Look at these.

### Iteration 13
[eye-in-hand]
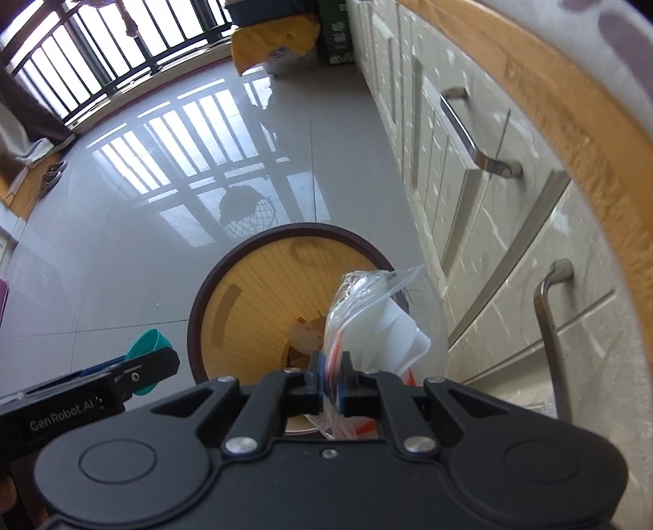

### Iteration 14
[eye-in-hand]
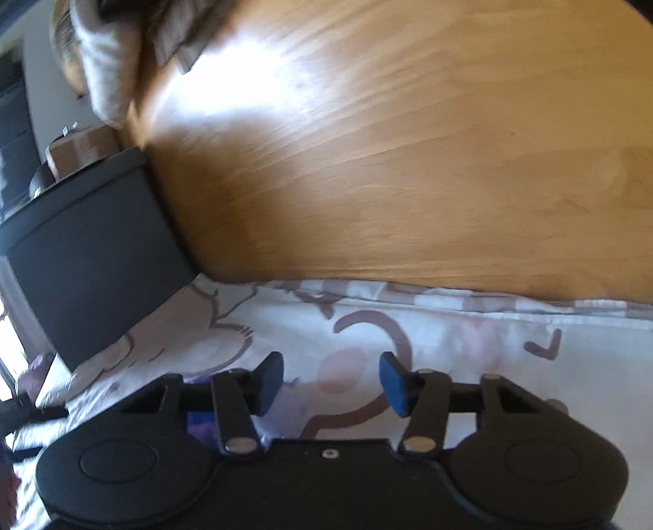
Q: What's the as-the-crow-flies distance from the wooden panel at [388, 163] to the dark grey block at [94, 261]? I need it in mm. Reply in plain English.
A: In the real scene, the wooden panel at [388, 163] and the dark grey block at [94, 261] are separated by 541 mm, point to point.
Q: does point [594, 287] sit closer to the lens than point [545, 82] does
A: no
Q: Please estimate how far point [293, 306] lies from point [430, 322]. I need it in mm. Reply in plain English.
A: The real-world distance between point [293, 306] and point [430, 322] is approximately 159 mm.
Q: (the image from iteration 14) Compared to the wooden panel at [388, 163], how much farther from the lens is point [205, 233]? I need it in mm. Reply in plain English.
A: The front-to-back separation from the wooden panel at [388, 163] back to point [205, 233] is 271 mm.
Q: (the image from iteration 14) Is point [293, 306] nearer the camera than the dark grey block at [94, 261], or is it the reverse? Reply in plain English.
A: Comparing how far point [293, 306] and the dark grey block at [94, 261] are from the camera, the nearer is point [293, 306].
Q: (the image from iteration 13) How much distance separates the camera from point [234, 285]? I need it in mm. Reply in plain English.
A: The depth of point [234, 285] is 375 mm.
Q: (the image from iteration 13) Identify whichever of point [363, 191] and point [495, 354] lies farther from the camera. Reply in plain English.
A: Out of point [363, 191] and point [495, 354], the one further from the camera is point [363, 191].
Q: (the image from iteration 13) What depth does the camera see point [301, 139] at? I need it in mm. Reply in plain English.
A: Relative to the camera, point [301, 139] sits at a depth of 823 mm.
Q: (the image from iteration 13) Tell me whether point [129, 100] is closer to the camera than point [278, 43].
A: no
